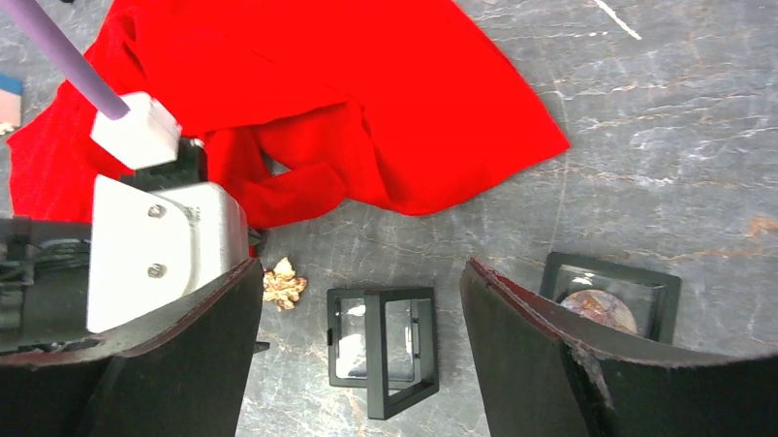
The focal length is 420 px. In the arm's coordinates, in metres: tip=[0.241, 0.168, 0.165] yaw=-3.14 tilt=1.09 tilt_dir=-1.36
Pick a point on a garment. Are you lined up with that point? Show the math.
Garment: pixel (345, 78)
Where the gripper would land if lowered vertically: (443, 276)
Offset right in the picture ≈ -0.070 m
Offset up in the picture ≈ 0.154 m
Picture right, in the arm's axes = (cos(yaw), sin(yaw)) = (cos(-3.14), sin(-3.14)) = (-1.000, -0.002)
Picture up, in the arm's axes = (-sin(yaw), cos(yaw)) = (0.002, -1.000)
Move = offset right × picture right + offset up × picture up = -0.070 × (-1.000, -0.002) + 0.154 × (0.002, -1.000) = (0.070, -0.154) m
Goal = tip + move = (0.241, 0.168) + (0.070, -0.154) = (0.311, 0.014) m
Length of the move = √(0.070² + (-0.154)²) = 0.169 m
Lined up (within 0.02 m)? 0.169 ≥ 0.02, so no
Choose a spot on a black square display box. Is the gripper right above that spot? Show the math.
Black square display box: pixel (383, 345)
Where the gripper would land if lowered vertically: (443, 276)
Offset right in the picture ≈ -0.020 m
Offset up in the picture ≈ -0.039 m
Picture right, in the arm's axes = (cos(yaw), sin(yaw)) = (cos(-3.14), sin(-3.14)) = (-1.000, -0.002)
Picture up, in the arm's axes = (-sin(yaw), cos(yaw)) = (0.002, -1.000)
Move = offset right × picture right + offset up × picture up = -0.020 × (-1.000, -0.002) + (-0.039) × (0.002, -1.000) = (0.020, 0.039) m
Goal = tip + move = (0.241, 0.168) + (0.020, 0.039) = (0.261, 0.207) m
Length of the move = √(0.020² + 0.039²) = 0.044 m
Lined up (within 0.02 m)? 0.044 ≥ 0.02, so no
